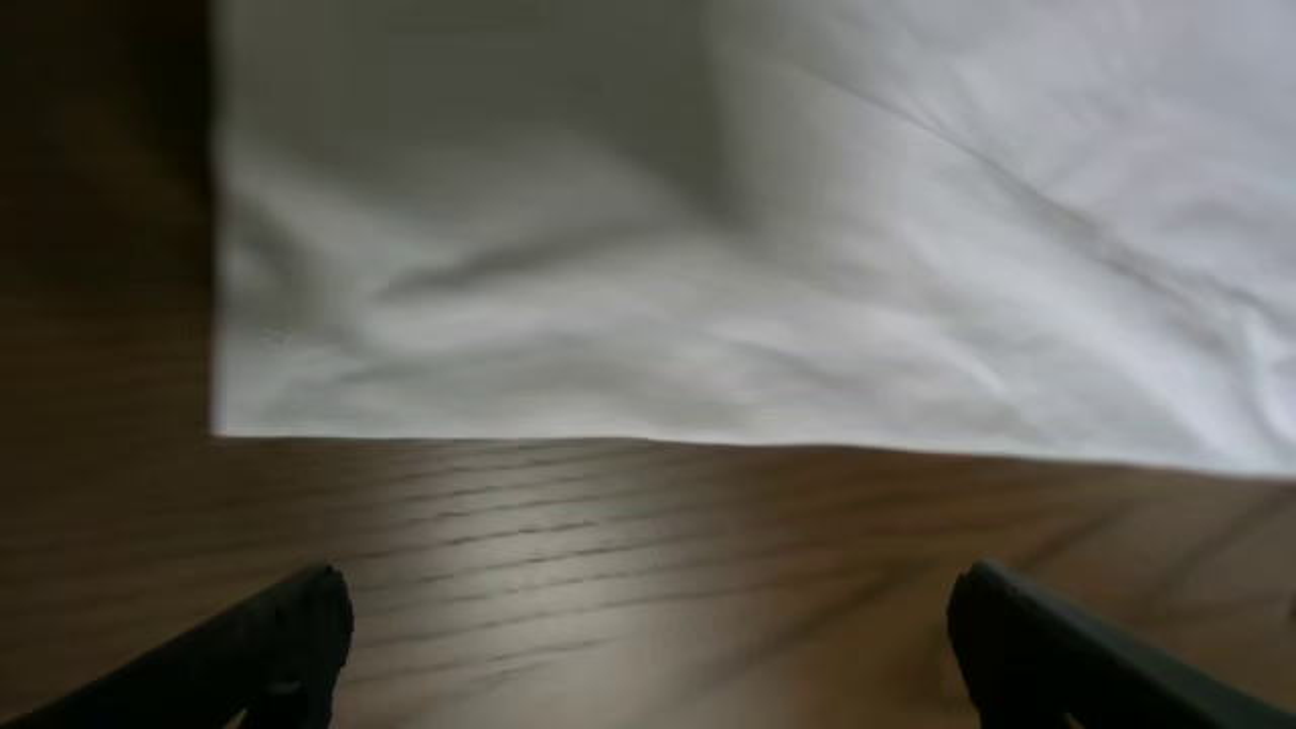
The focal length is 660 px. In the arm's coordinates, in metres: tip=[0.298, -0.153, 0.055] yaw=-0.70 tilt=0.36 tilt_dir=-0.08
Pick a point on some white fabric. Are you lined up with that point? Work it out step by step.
White fabric: pixel (898, 223)
Going straight down, the gripper lands at: (568, 443)
Error right in the picture ≈ 0.084 m
Error up in the picture ≈ 0.050 m
Picture right, in the arm's axes = (cos(yaw), sin(yaw)) = (cos(-0.70), sin(-0.70)) = (0.765, -0.644)
Picture up, in the arm's axes = (-sin(yaw), cos(yaw)) = (0.644, 0.765)
Move = error right · picture right + error up · picture up = 0.084 · (0.765, -0.644) + 0.050 · (0.644, 0.765) = (0.096, -0.016) m
New position = tip + move = (0.298, -0.153) + (0.096, -0.016) = (0.394, -0.169) m
Length of the move = √(0.096² + (-0.016)²) = 0.097 m
Lined up (within 0.02 m)? 0.097 ≥ 0.02, so no
